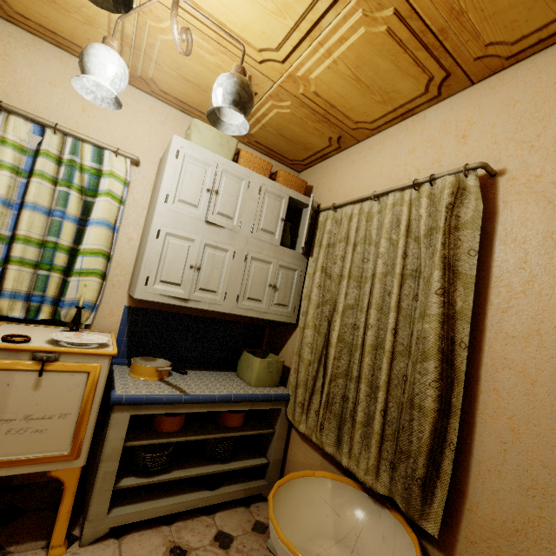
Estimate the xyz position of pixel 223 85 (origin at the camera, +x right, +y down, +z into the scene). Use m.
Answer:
(-0.24, -0.85, 1.23)

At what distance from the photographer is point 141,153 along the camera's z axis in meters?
2.19

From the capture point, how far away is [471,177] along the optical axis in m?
1.38

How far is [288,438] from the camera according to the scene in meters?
2.25

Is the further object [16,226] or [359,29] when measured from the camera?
[16,226]

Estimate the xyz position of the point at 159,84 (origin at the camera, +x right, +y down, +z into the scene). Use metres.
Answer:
(-0.89, -1.44, 2.08)

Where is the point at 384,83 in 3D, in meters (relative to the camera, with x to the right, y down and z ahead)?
(0.65, -1.19, 1.70)

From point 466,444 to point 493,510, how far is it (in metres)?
0.23

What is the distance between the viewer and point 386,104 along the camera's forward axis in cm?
185

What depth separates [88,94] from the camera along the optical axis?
133cm

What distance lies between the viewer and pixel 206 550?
1.63m

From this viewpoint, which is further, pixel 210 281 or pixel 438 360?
pixel 210 281

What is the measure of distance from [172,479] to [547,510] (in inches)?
74.1

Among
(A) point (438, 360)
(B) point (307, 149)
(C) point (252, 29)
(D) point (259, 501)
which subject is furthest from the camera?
(B) point (307, 149)

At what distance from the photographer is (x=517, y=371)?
3.84ft

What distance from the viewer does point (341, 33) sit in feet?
4.74

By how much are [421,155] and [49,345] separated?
2433mm

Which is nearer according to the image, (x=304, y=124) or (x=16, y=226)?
(x=16, y=226)

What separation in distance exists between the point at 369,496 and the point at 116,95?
246cm

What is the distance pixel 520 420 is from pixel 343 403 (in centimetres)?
88

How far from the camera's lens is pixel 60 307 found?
1.86 metres

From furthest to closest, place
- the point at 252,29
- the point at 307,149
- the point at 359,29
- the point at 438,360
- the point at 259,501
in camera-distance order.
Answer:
1. the point at 307,149
2. the point at 259,501
3. the point at 252,29
4. the point at 359,29
5. the point at 438,360

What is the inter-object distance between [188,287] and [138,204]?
852mm
